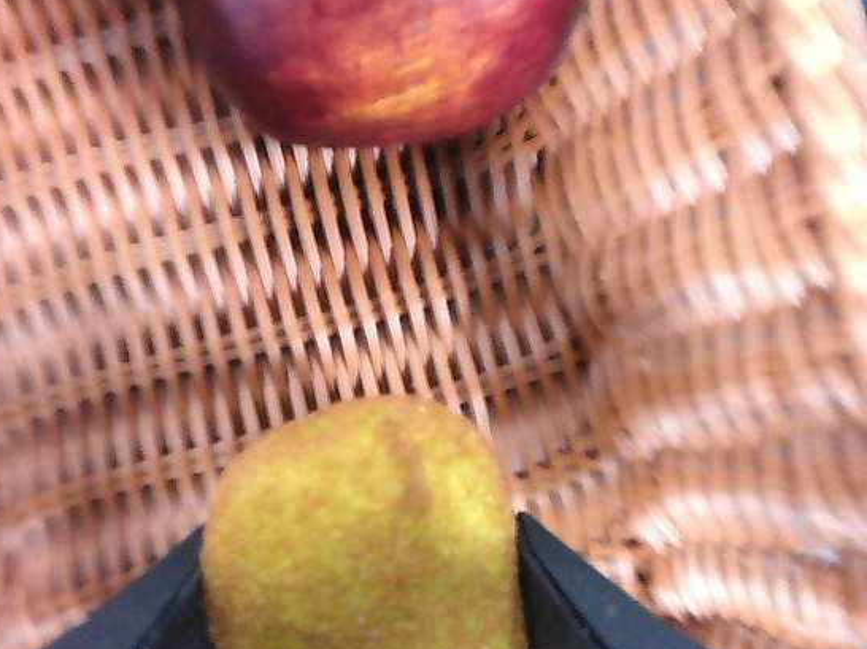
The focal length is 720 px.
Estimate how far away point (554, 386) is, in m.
0.16
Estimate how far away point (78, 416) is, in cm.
15.6
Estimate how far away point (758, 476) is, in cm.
12.4
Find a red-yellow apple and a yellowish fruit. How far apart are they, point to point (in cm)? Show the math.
Red-yellow apple: at (375, 46), depth ≈ 10.5 cm
Yellowish fruit: at (367, 578), depth ≈ 9.5 cm
Offset across the image ≈ 7.4 cm
Depth offset = 10.5 − 9.5 = 1.0 cm
Total distance = √(offset across the image² + depth offset²) = √(7.4² + 1.0²) = 7.5 cm
